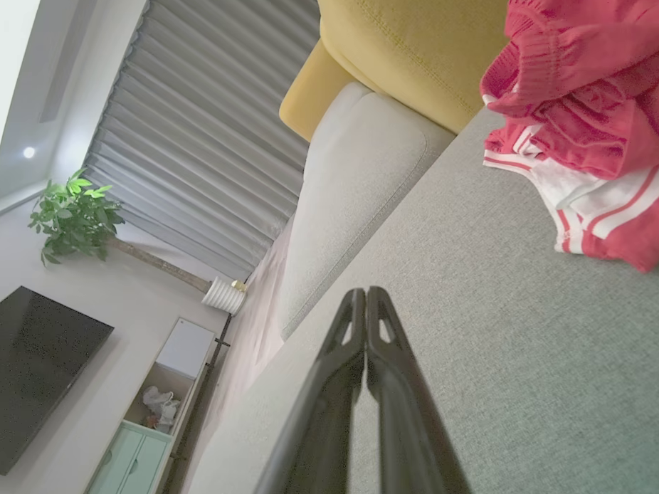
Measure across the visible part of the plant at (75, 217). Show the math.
Real size: about 67.5 cm
Opposite edges: (62, 184), (90, 255)
Size in the image = sqrt((90 - 62)^2 + (255 - 184)^2) = 76 px
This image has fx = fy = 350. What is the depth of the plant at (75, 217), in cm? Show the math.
Depth = focal length * real size / size in the image = 350 * 67.5 / 76 = 310.9 cm
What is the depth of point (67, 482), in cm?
196.0
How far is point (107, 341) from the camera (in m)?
2.741
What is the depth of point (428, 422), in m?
0.063
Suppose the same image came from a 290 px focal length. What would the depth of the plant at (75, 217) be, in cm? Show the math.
Depth = focal length * real size / size in the image = 290 * 67.5 / 76 = 257.6 cm
